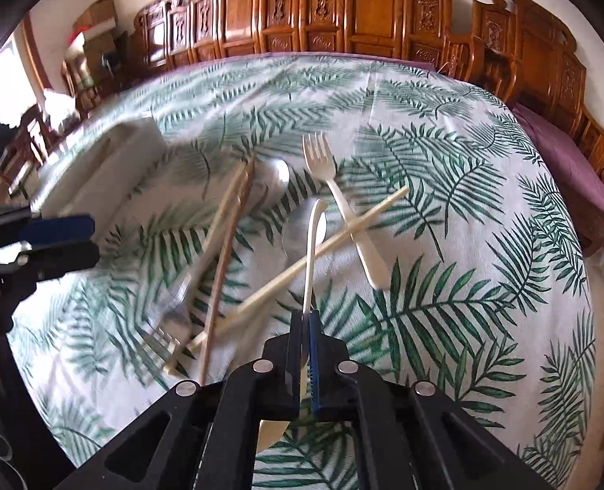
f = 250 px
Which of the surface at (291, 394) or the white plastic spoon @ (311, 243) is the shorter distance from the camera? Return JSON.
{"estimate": "surface at (291, 394)"}
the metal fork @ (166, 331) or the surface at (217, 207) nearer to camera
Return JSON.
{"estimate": "metal fork @ (166, 331)"}
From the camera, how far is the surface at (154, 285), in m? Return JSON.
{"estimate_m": 0.167}
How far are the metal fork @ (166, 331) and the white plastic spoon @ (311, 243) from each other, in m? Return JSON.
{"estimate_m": 0.118}
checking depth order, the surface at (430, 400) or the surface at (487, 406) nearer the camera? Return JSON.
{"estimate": "surface at (430, 400)"}
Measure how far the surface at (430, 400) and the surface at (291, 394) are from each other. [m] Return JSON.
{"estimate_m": 0.045}
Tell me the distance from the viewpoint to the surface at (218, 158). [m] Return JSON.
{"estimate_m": 0.248}
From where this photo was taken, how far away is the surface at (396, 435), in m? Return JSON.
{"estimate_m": 0.047}
